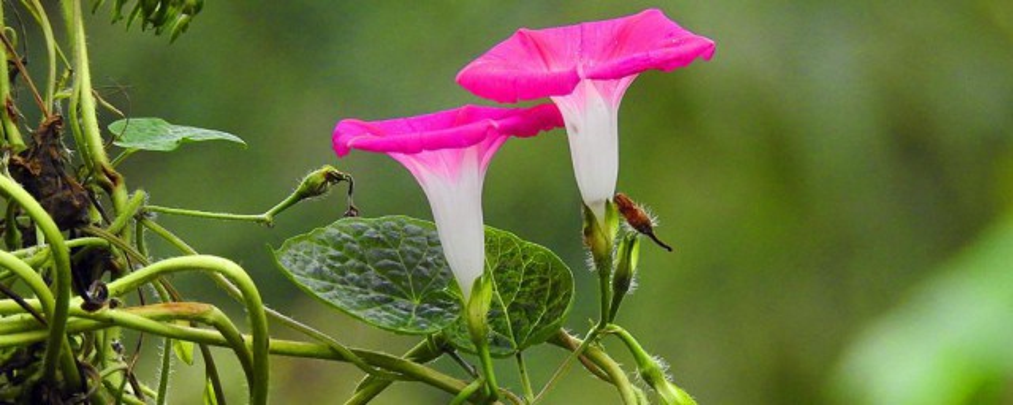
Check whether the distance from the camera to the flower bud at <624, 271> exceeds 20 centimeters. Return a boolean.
True
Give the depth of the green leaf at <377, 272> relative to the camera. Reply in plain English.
Maybe 45.9 centimeters.
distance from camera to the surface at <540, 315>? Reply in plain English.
Roughly 45.3 centimeters from the viewpoint.
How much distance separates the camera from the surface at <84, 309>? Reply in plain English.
Roughly 41.9 centimeters.
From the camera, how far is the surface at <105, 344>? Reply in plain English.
The surface at <105, 344> sits about 47.5 centimeters away.
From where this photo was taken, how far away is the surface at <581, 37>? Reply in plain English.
It's about 43.6 centimeters away.
